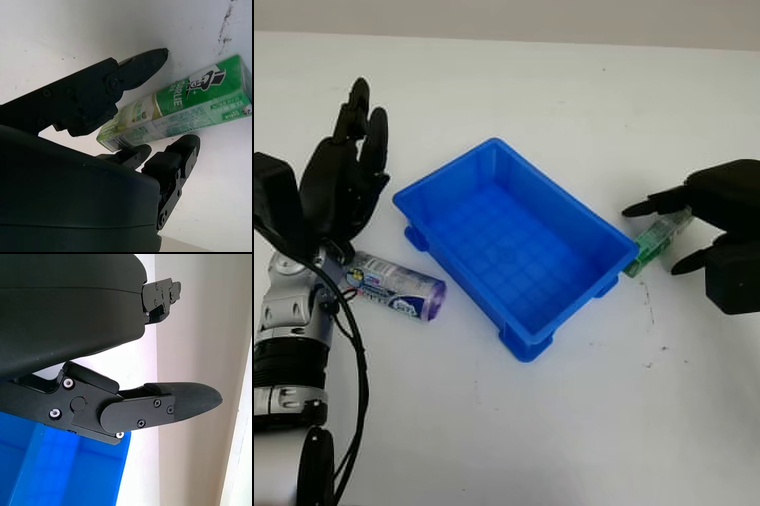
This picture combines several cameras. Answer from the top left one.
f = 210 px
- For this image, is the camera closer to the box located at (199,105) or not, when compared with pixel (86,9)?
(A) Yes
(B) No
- (A)
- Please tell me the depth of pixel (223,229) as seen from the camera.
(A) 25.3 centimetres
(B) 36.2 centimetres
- (B)
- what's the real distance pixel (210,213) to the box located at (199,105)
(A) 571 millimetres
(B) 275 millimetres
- (B)
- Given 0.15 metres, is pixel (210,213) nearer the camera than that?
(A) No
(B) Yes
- (A)
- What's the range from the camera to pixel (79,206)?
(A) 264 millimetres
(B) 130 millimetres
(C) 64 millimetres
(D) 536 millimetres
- (C)
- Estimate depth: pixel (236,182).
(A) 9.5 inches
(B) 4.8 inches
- (A)
